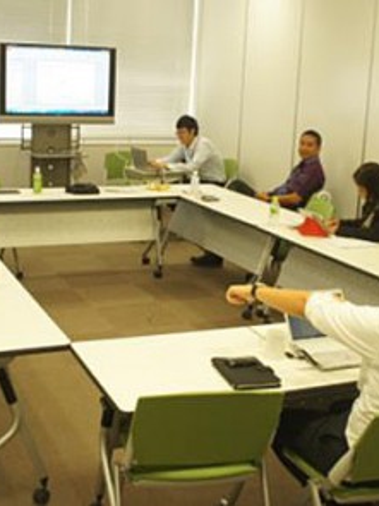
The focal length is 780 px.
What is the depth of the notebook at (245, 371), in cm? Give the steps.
Endpoints: (211, 359), (280, 386)
Actual span ≈ 23.5 cm
Apparent span = sqrt((280 - 211)^2 + (386 - 359)^2) = 74 px
Depth = focal length * actual span / apparent span = 780 * 23.5 / 74 = 247.7 cm
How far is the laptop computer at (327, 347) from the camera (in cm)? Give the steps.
Endpoints: (284, 317), (358, 366)
Actual span ≈ 29.9 cm
Apparent span = sqrt((358 - 284)^2 + (366 - 317)^2) = 89 px
Depth = focal length * actual span / apparent span = 780 * 29.9 / 89 = 262.0 cm
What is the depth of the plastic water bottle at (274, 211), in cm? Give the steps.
Endpoints: (274, 196), (274, 223)
Actual span ≈ 18.5 cm
Apparent span = 223 - 196 = 27 px
Depth = focal length * actual span / apparent span = 780 * 18.5 / 27 = 534.4 cm
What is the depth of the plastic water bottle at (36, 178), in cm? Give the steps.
Endpoints: (37, 165), (37, 193)
Actual span ≈ 20.8 cm
Apparent span = 193 - 165 = 28 px
Depth = focal length * actual span / apparent span = 780 * 20.8 / 28 = 579.4 cm
